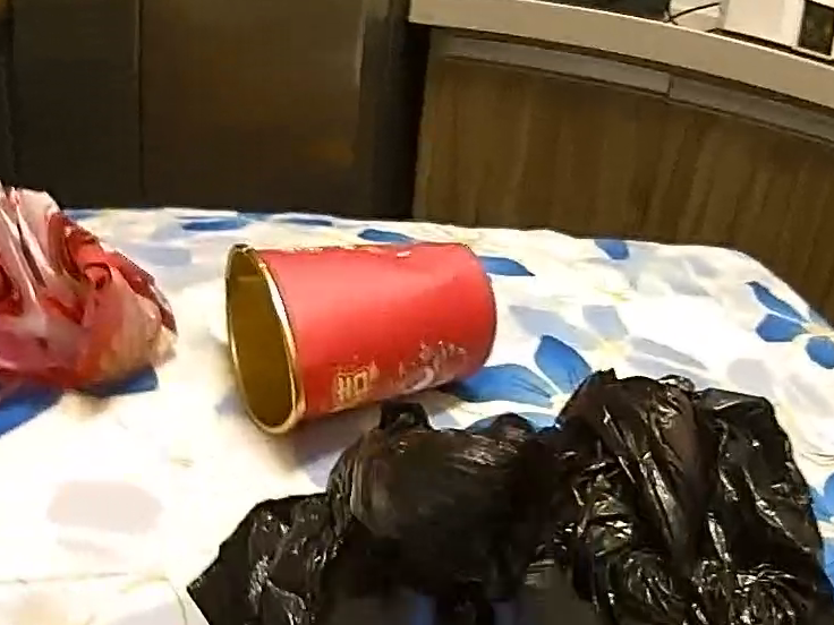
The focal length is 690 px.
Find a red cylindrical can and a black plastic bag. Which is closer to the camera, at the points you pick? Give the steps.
Red cylindrical can: pixel (358, 332), depth ~ 20.9 cm
Black plastic bag: pixel (586, 513), depth ~ 15.8 cm
Comparison: 15.8 < 20.9
Closer to the camera: black plastic bag
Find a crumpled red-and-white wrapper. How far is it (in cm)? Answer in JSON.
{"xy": [36, 292], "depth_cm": 20.5}
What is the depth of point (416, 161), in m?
0.936
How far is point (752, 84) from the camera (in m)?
0.717
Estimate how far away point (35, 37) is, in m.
0.868
